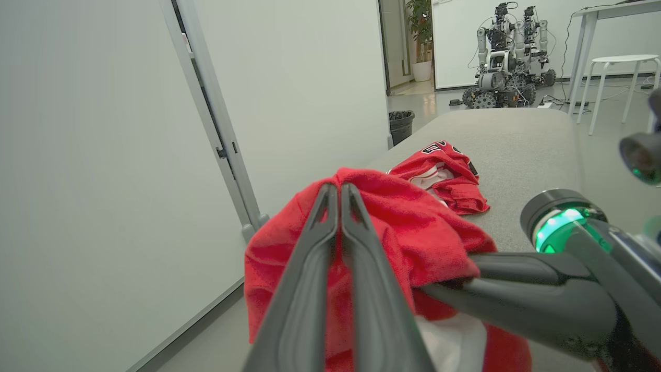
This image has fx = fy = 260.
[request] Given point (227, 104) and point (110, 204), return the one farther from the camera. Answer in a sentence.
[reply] Point (227, 104), it's more distant.
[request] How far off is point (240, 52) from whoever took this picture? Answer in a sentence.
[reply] The camera is 74.0 cm from point (240, 52).
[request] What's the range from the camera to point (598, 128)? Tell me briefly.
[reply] Approximately 167.7 cm.
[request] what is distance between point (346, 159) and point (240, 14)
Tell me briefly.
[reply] Roughly 69.6 cm.
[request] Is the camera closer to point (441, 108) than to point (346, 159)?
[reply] Nope.
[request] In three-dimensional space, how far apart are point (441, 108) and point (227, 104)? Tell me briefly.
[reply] About 278.7 cm apart.
